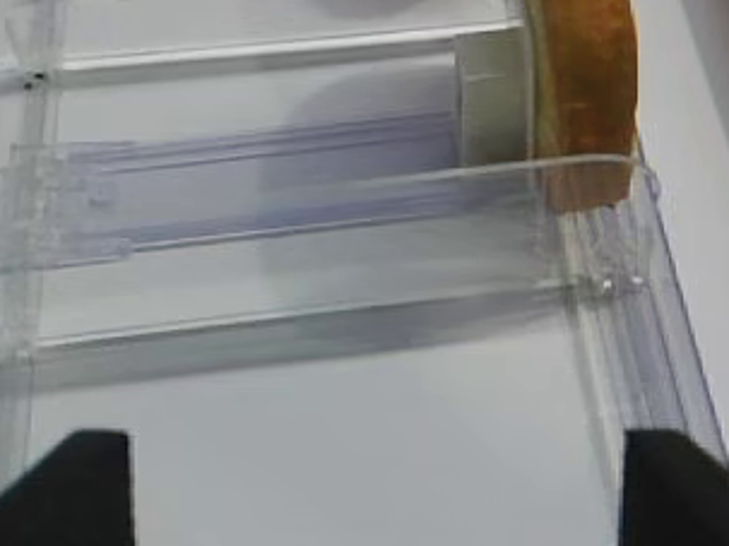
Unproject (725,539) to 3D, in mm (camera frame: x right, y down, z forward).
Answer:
(28, 21, 93)

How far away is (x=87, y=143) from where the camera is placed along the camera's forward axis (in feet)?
1.20

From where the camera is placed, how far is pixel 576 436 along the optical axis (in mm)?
300

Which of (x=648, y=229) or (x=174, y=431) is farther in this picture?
(x=648, y=229)

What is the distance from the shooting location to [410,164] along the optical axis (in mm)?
351

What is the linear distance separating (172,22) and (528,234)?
14.5cm

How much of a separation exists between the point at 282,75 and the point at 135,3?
6.3 cm

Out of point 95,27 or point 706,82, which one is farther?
point 95,27

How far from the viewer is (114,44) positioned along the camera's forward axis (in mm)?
389

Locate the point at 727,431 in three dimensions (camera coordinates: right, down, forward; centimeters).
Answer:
(9.1, 4.0, 29.8)

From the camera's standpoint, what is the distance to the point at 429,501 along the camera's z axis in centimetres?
29.4

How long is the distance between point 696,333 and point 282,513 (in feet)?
0.39

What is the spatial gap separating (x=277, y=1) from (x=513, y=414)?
0.558 feet

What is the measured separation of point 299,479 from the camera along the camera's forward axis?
0.983 ft

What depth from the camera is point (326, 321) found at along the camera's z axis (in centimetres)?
32.4

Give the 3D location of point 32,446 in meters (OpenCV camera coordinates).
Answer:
(-0.087, 0.045, 0.310)

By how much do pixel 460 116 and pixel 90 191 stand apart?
0.375ft

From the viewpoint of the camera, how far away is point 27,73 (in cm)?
38.4

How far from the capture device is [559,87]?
26.9 centimetres

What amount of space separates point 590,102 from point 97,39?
7.50 inches

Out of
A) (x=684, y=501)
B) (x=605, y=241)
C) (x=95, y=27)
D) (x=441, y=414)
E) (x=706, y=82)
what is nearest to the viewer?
(x=684, y=501)

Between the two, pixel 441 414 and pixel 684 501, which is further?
pixel 441 414

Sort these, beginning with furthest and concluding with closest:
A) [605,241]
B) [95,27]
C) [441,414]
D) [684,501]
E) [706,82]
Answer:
[95,27] → [706,82] → [605,241] → [441,414] → [684,501]
